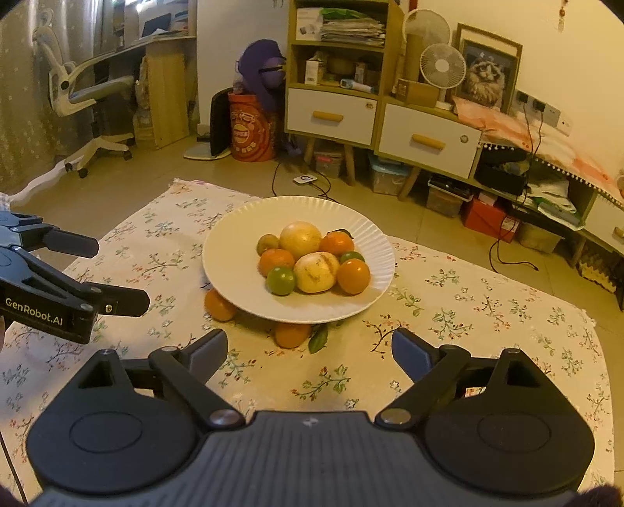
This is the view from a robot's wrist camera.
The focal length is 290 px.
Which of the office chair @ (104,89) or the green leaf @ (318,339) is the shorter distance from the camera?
The green leaf
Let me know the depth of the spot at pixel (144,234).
37 centimeters
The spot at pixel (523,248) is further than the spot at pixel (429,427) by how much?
91 centimeters
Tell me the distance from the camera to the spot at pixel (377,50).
78 centimeters
